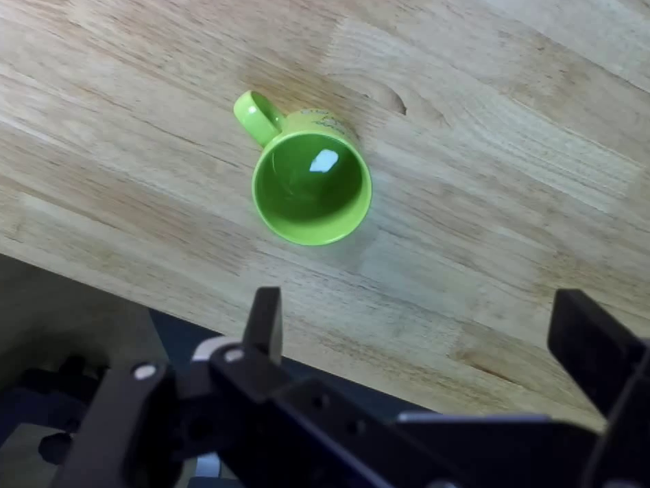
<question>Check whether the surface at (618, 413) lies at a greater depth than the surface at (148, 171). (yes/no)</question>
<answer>No.</answer>
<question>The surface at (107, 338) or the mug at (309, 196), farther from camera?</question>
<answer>The surface at (107, 338) is farther.</answer>
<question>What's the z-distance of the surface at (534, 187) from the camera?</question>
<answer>457 mm, roughly.</answer>
